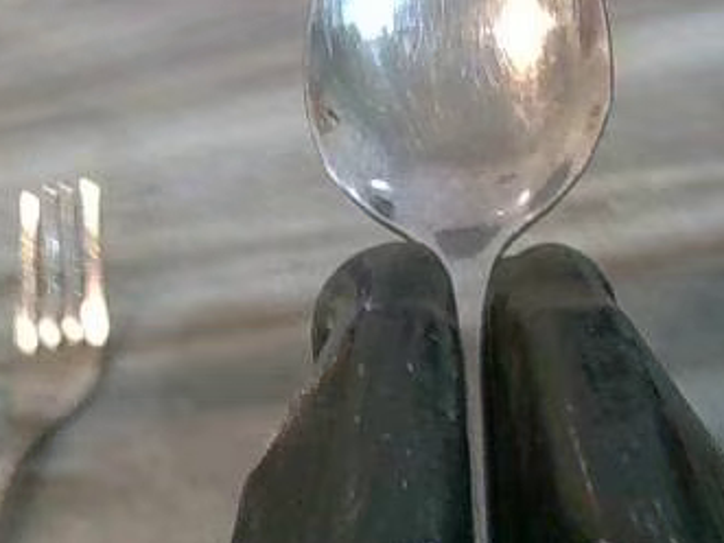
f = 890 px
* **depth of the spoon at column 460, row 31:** 117 millimeters.
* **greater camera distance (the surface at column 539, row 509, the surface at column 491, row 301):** The surface at column 491, row 301.
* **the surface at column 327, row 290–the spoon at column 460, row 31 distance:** 40 millimeters.
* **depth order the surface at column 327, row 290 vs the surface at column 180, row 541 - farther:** The surface at column 180, row 541.
